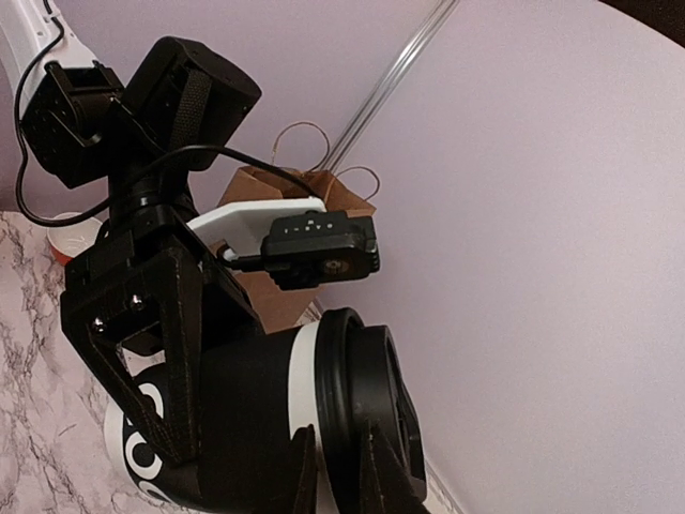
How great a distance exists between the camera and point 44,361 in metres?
0.372

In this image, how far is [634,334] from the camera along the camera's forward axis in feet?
1.503

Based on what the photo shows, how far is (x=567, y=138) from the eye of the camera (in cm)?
56.6

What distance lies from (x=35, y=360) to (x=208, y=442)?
1.431 ft

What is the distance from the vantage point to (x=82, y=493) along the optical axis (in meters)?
0.286

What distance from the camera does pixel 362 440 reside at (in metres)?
0.087

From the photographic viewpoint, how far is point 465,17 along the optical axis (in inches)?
28.50

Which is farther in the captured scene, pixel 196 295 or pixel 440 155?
pixel 440 155

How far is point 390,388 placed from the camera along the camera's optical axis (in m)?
0.106

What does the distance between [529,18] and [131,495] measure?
3.533 feet

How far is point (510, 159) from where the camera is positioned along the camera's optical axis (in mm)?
642

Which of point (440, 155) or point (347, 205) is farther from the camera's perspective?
point (440, 155)

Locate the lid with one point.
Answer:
[369,375]

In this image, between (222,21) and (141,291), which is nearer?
(141,291)

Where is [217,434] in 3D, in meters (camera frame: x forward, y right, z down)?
(0.111, -0.039, 0.061)

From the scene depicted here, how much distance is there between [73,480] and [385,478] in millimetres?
431

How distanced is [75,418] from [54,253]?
276 mm

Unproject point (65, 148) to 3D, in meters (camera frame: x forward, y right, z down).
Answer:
(0.183, -0.168, -0.066)
